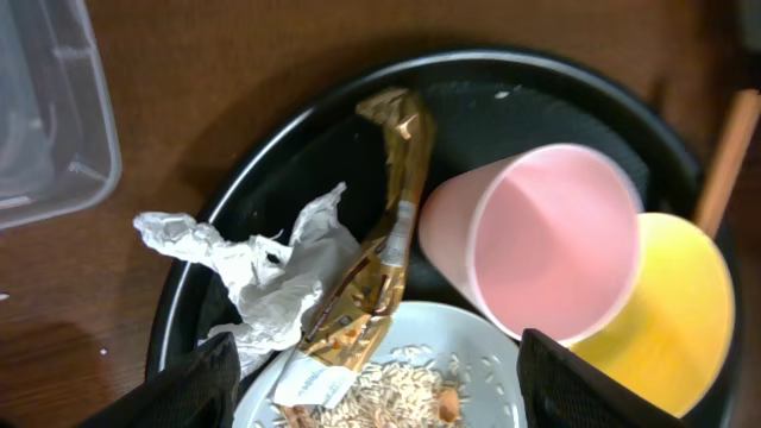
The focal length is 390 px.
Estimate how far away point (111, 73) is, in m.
0.184
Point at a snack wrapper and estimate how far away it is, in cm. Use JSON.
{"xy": [337, 346], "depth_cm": 17.1}
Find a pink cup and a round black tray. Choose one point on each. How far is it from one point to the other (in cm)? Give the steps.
Pink cup: at (529, 232), depth ≈ 19.6 cm
Round black tray: at (559, 105), depth ≈ 23.8 cm
Offset in the image plane ≈ 8.4 cm
Depth offset = 23.8 − 19.6 = 4.2 cm
Distance = √(offset in the image plane² + depth offset²) = √(8.4² + 4.2²) = 9.4 cm
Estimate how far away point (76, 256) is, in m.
0.184
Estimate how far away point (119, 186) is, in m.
0.187
